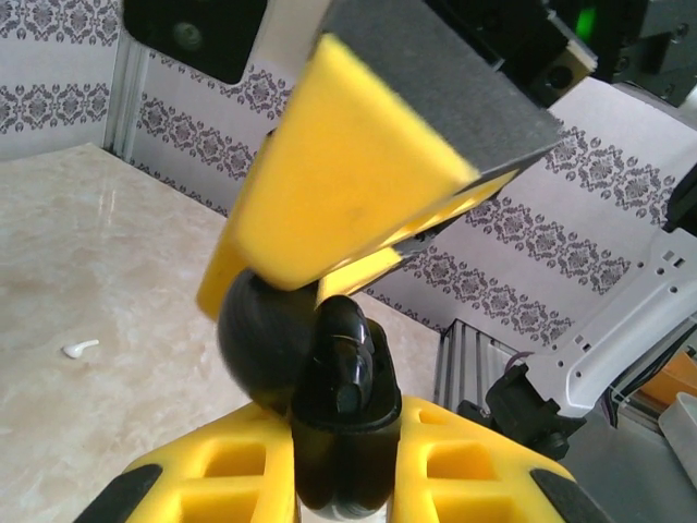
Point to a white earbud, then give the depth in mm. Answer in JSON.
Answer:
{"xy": [78, 349], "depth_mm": 419}

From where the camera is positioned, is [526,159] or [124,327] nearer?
[526,159]

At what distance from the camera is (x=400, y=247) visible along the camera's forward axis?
138 mm

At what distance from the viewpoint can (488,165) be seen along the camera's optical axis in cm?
7.3

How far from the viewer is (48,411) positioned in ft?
1.200

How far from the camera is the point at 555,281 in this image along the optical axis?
72.0cm

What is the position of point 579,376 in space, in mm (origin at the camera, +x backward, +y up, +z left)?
(-405, -106, -228)

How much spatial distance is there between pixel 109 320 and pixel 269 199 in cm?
47.2

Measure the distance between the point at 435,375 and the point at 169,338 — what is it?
0.376 m

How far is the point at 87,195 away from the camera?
638 millimetres

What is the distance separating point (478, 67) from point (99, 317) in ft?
1.611

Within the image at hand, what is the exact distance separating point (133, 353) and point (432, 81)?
459mm

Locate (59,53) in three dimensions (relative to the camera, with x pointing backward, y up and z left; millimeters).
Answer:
(-635, 317, 423)

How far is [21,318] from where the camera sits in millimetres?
426

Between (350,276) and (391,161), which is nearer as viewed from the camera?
(391,161)

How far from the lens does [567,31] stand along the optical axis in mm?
111

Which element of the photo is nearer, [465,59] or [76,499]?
[465,59]

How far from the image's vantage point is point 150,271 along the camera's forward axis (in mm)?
561
